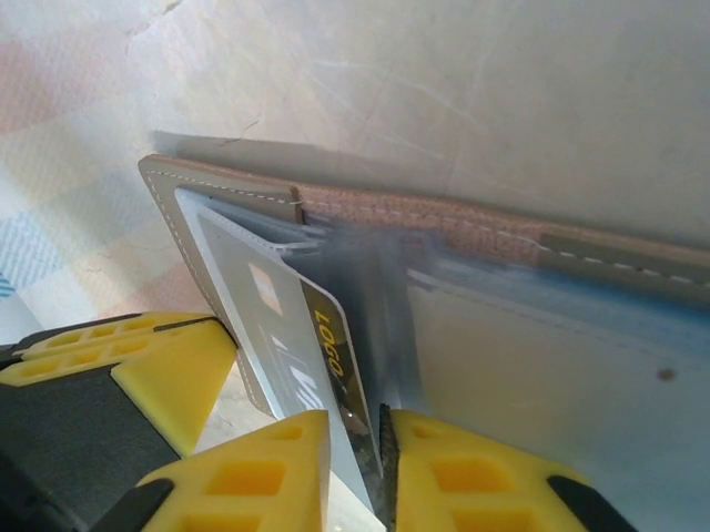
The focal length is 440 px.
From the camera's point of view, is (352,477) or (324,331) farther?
(352,477)

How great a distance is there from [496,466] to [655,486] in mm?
31

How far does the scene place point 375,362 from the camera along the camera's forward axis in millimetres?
97

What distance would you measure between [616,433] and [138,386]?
4.47 inches

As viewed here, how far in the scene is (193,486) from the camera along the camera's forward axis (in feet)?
0.201

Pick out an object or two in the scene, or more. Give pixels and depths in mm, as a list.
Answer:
- grey credit card [277, 321]: 107 mm

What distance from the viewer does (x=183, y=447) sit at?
12.8 cm

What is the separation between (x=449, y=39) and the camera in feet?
0.182

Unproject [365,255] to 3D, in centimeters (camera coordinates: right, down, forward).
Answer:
(0.3, -0.2, 8.4)

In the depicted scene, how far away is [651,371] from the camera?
6.3cm

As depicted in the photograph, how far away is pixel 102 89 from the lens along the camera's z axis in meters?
0.118

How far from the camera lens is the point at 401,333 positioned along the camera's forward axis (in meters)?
0.092

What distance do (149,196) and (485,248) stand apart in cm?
11.0

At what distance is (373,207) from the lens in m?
0.077

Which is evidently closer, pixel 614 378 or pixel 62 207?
pixel 614 378

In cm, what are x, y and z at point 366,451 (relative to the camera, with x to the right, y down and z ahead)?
(0.4, 4.5, 10.6)

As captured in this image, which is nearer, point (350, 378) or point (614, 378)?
point (614, 378)

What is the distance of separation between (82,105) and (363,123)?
0.106 m
